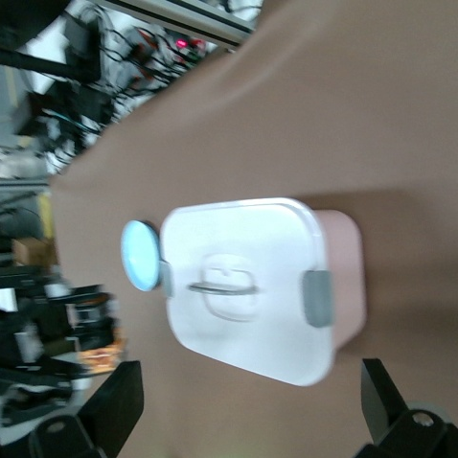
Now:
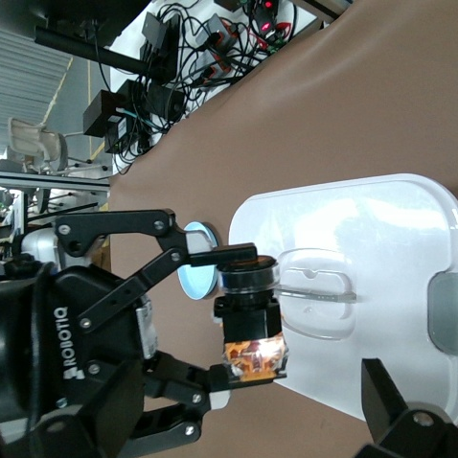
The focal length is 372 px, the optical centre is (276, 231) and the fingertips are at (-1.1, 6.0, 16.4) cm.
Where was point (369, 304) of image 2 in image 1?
[267, 294]
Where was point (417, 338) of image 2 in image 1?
[297, 317]
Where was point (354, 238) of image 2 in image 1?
[251, 245]
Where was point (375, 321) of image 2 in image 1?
[271, 307]
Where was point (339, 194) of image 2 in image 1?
[239, 211]
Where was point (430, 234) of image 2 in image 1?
[299, 244]
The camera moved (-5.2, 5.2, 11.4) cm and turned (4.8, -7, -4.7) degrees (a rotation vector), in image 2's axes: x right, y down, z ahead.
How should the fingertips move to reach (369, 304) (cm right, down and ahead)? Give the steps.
In image 1: (267, 294)
Lens distortion: small
With the camera's turn undone = (267, 294) rotated by (-4.8, 7, 4.7) degrees = (306, 328)
Disparity in x = 306 - 369 = -63 px
Pixels from centre = 306 - 276 = 30 px
Depth = (focal length × move right - pixels from centre × move ahead) / disparity = (372 × (-5.2) - 30 × 11.4) / (-63) = (-1934.4 - 342) / (-63) = -2276.4 / (-63) = 36.1 cm
Right of the camera = (x - centre x) × depth / focal length = (369 - 276) × 36.1 / 372 = 9.0 cm
Down from the camera = (y - centre y) × depth / focal length = (304 - 231) × 36.1 / 372 = 7.1 cm
From the fingertips = (right, down, depth) - fingertips = (9.0, 7.1, 36.1) - (-1.1, 6.0, 16.4) = (10.1, 1.1, 19.7) cm
Between the fingers? no
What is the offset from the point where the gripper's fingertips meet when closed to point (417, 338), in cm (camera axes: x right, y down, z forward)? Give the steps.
In image 1: (297, 317)
Lens distortion: small
With the camera's turn undone = (297, 317) rotated by (-4.8, 7, 4.7) degrees = (335, 355)
Disparity in x = 335 - 417 = -82 px
Pixels from centre = 335 - 276 = 59 px
Depth = (focal length × move right - pixels from centre × move ahead) / disparity = (372 × (-5.2) - 59 × 11.4) / (-82) = (-1934.4 - 672.6) / (-82) = -2607 / (-82) = 31.8 cm
Right of the camera = (x - centre x) × depth / focal length = (417 - 276) × 31.8 / 372 = 12.1 cm
Down from the camera = (y - centre y) × depth / focal length = (338 - 231) × 31.8 / 372 = 9.1 cm
From the fingertips = (right, down, depth) - fingertips = (12.1, 9.1, 31.8) - (-1.1, 6.0, 16.4) = (13.2, 3.1, 15.4) cm
Between the fingers? no
